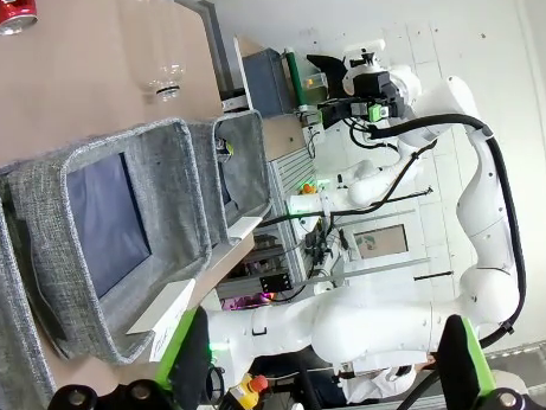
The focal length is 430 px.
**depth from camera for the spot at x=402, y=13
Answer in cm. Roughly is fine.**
271 cm

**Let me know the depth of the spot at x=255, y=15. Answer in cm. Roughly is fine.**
307 cm

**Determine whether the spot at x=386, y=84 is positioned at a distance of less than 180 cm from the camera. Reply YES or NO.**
YES

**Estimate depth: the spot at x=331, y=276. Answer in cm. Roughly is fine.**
200 cm

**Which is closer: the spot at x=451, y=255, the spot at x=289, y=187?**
The spot at x=289, y=187

